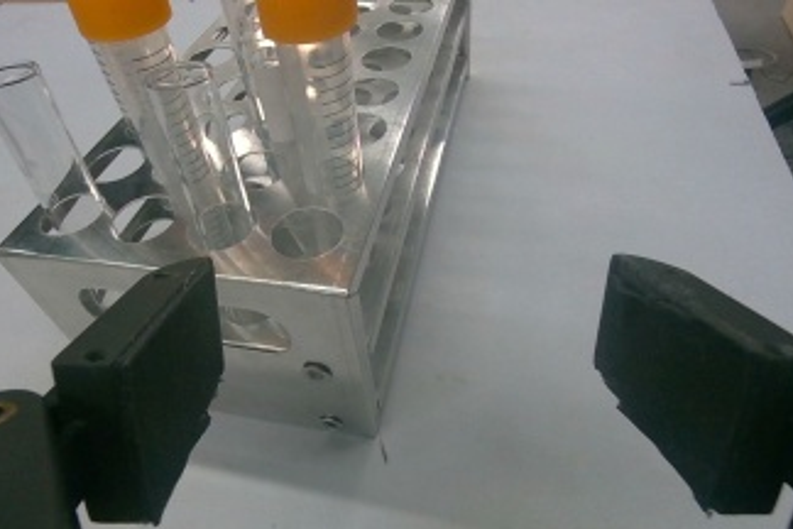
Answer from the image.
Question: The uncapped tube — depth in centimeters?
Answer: 13.4

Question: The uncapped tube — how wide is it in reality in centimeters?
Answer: 1.5

